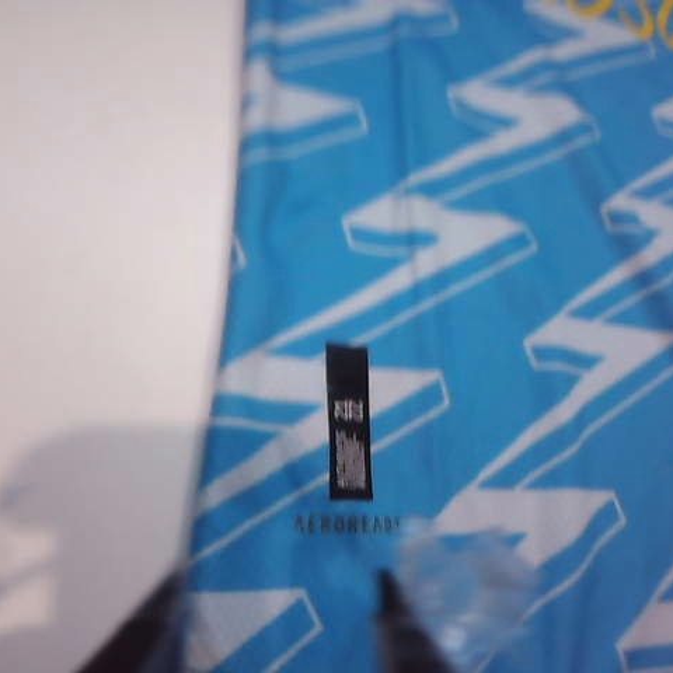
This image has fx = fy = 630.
[INFO] lateral correction for the small black label at column 349, row 421: Right by 1.0 centimeters.
[INFO] the small black label at column 349, row 421 forward offset from the gripper tips along the tool axis: 11.0 centimeters.
